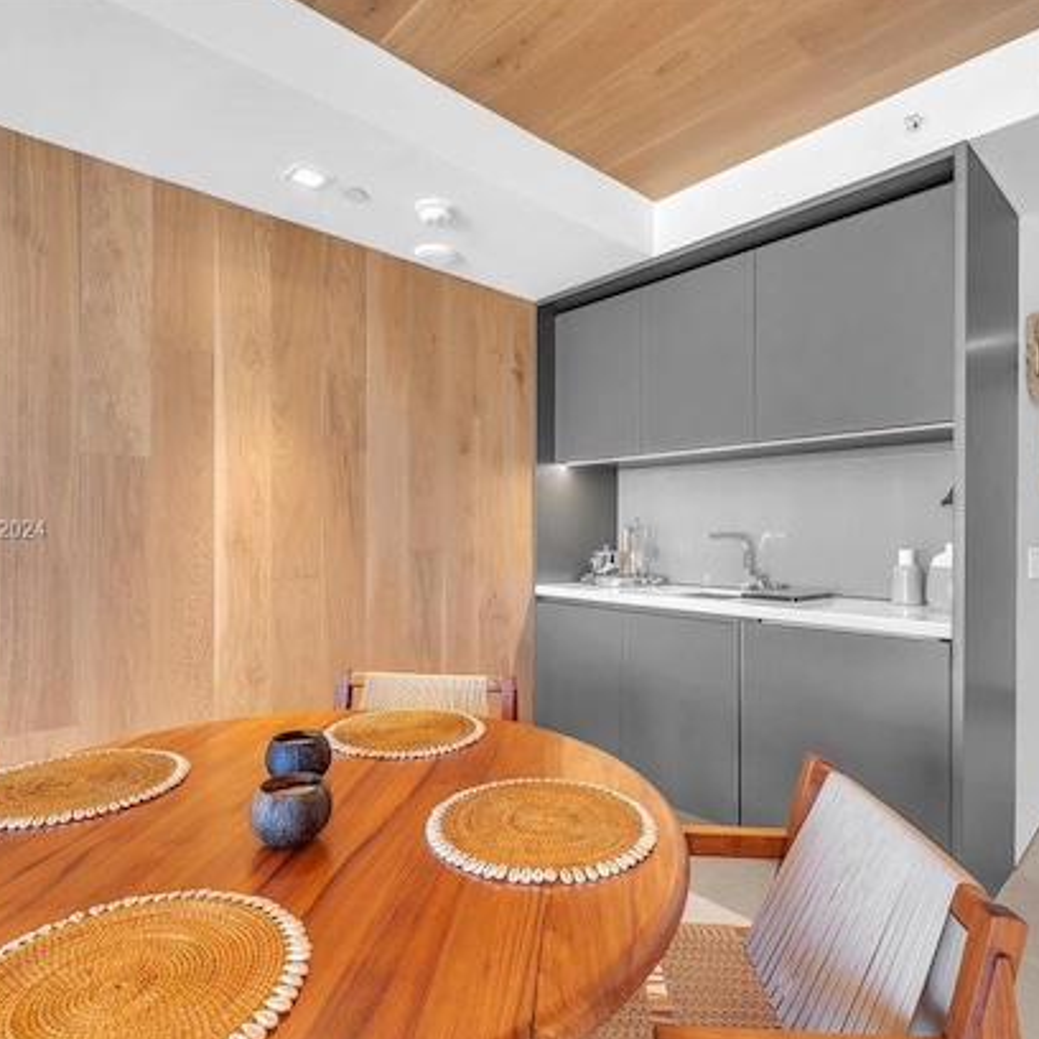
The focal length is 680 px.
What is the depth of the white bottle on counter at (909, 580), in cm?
266.2
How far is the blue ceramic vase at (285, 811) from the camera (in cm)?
95.8
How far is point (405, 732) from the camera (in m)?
1.49
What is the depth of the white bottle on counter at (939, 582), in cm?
245.3
